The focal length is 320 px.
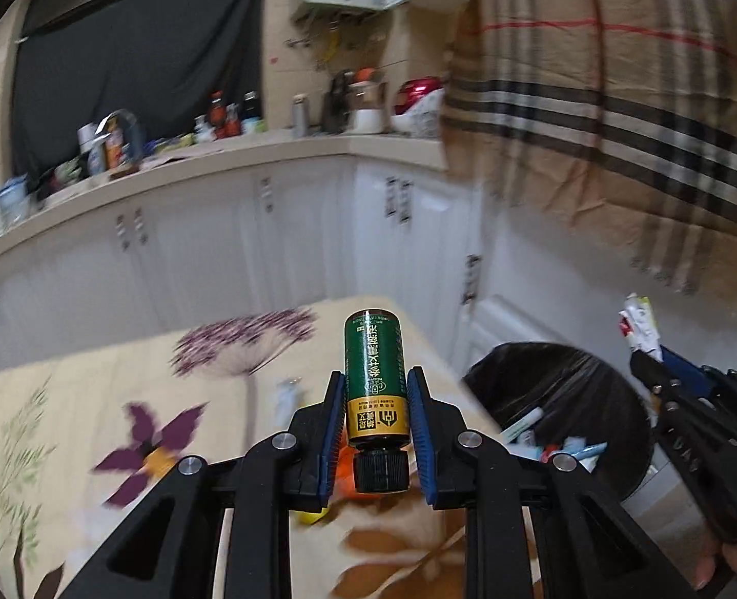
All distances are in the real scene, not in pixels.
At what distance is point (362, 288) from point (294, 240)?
1.110 ft

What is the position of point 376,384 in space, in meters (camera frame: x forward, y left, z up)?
(0.105, -0.003, -0.029)

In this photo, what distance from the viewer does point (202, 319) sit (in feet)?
3.45

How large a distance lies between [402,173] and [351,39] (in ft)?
3.49

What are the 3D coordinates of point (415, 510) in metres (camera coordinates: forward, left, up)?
(0.169, -0.030, -0.136)

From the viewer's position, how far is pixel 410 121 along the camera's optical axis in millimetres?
879

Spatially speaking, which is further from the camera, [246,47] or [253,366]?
[246,47]

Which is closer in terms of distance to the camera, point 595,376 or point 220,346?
point 220,346

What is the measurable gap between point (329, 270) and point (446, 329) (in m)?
0.57

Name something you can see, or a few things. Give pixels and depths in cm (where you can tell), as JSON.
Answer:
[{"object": "green bottle", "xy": [374, 369], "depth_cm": 10.9}, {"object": "cluttered counter", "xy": [169, 159]}, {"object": "flowered table", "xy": [116, 395], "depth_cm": 24.0}, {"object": "bin", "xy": [577, 385], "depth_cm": 38.2}, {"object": "small white scrap", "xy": [286, 395], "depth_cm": 24.0}, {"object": "wad", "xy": [641, 326], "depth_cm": 15.0}]

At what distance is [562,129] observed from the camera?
0.33 metres

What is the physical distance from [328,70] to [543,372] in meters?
1.56

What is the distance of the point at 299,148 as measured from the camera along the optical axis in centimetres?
91.5

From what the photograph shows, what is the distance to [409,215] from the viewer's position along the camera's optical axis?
834mm

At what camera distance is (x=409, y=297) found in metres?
0.95

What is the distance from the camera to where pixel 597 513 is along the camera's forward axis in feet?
0.14

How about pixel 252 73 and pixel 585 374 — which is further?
pixel 252 73

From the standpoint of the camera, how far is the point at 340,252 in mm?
1200
